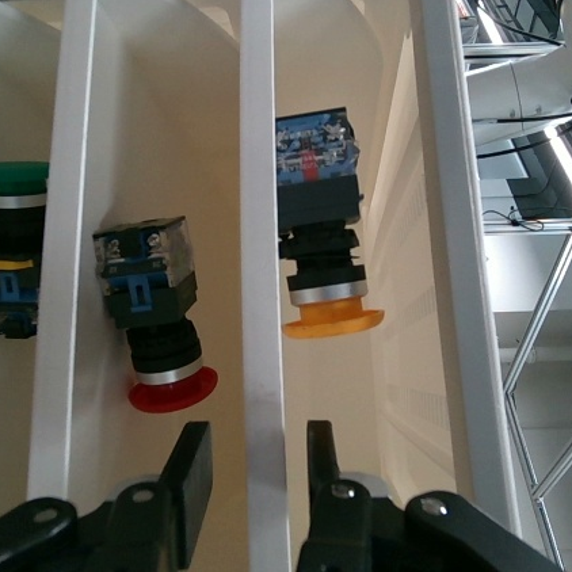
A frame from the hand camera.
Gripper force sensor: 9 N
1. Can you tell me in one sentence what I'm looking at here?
A black two-fingered gripper is positioned over a cream-coloured bin with dividers, with push buttons with green, red and orange caps lying in separate compartments.
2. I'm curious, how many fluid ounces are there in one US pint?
16 US fluid ounces
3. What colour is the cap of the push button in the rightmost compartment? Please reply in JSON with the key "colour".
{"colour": "orange"}
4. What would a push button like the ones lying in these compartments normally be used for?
It is pressed by hand to switch or stop a machine or electrical circuit.
5. Where does the red-capped button located at (160, 315) sit laterally compared with the fingertips? (Unit: inches) Leave out the unit. Count right as positive.
-1.6
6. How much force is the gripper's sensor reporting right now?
9 N
7. how much up/down does the arm need to go, in the gripper's own frame, to face the red-capped button located at (160, 315) straight on
(Unit: inches) Leave out the unit. Count up as positive.
1.4
